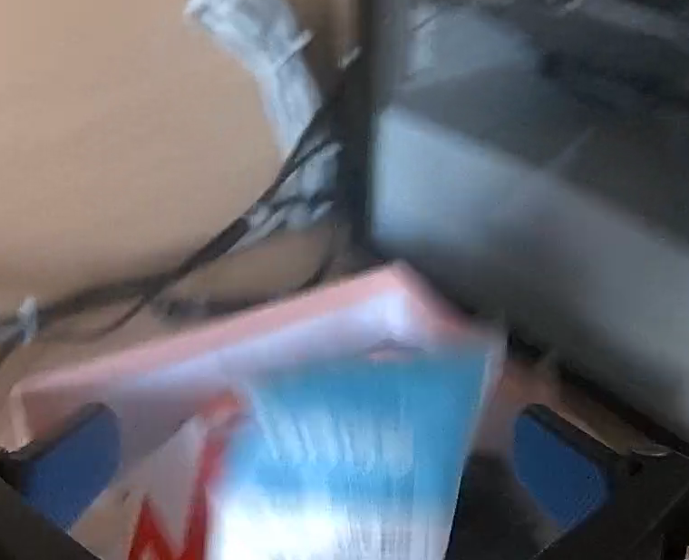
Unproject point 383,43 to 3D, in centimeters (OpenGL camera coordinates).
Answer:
(2.2, 13.0, -35.8)

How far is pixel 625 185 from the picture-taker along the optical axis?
0.293 metres

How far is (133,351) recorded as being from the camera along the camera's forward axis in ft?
0.947

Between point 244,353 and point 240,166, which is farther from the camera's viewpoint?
point 240,166

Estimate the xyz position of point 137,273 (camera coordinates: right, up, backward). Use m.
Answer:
(-0.132, 0.004, -0.422)

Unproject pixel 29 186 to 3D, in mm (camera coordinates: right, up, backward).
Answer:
(-178, 52, -353)

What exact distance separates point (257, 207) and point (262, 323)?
0.120 m

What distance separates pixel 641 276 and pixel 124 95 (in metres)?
0.292

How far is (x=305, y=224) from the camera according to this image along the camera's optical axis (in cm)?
45.6

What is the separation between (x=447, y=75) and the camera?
1.272ft

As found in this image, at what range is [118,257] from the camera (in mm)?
410

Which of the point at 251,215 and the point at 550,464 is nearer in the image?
the point at 550,464

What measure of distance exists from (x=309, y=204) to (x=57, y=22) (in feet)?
0.664

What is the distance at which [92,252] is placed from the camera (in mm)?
396

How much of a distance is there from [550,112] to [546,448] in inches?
10.75

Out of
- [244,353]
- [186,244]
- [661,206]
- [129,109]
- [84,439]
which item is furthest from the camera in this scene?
[186,244]

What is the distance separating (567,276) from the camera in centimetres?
32.5

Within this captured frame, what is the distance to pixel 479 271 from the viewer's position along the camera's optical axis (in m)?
0.371

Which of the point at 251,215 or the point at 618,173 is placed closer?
the point at 618,173

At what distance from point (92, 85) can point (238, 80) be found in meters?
0.097

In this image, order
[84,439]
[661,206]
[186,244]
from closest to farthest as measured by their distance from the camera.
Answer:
[84,439] < [661,206] < [186,244]

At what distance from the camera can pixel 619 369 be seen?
1.042ft

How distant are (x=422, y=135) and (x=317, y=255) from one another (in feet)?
0.380
